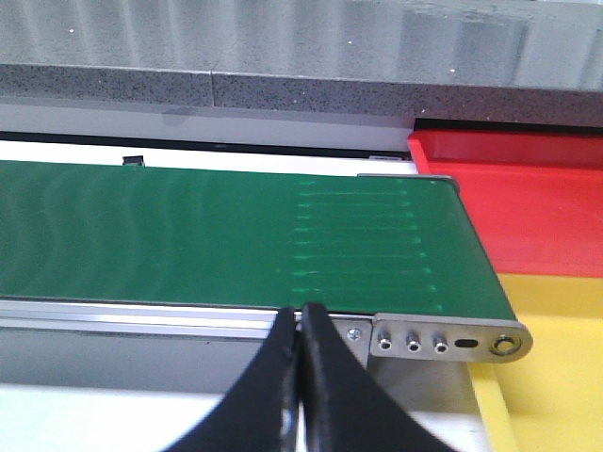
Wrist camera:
Q: Depth of the glossy green conveyor belt seen at column 367, row 245 from the viewer?
(a) 112 cm
(b) 71 cm
(c) 29 cm
(d) 46 cm
A: c
Q: For the next grasp on the yellow plastic tray seen at column 541, row 400, shift left or shift right?
(a) left
(b) right
A: b
Q: How far to the left or right of where the gripper is pointing is the glossy green conveyor belt seen at column 367, row 245?
(a) left: 4 cm
(b) right: 4 cm
A: b
Q: Quick check: fingertips to the yellow plastic tray seen at column 541, row 400, along the approach axis, how far?
(a) 13 cm
(b) 7 cm
(c) 24 cm
(d) 46 cm
A: a
Q: How much should the hand move up or down, in its own frame, to line up with the yellow plastic tray seen at column 541, row 400?
(a) down: 13 cm
(b) up: 13 cm
A: a
